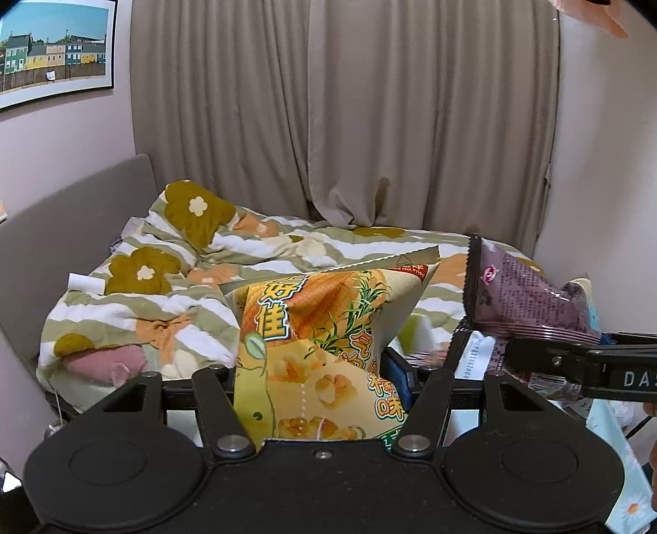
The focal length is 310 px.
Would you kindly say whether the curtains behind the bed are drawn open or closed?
The curtains are drawn closed.
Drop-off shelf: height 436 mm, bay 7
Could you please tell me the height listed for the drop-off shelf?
The listed height for the drop-off shelf is 436 mm.
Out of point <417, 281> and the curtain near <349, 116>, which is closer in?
Point <417, 281>
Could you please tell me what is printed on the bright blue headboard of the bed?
The headboard is grey, not blue.
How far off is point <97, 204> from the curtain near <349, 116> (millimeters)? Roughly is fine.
Roughly 1114 mm
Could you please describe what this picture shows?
A black gripper is in front of a colourful snack packet in a bedroom, with a floral-covered bed, a dark purple packet, closed curtains and a framed picture of houses on the wall.
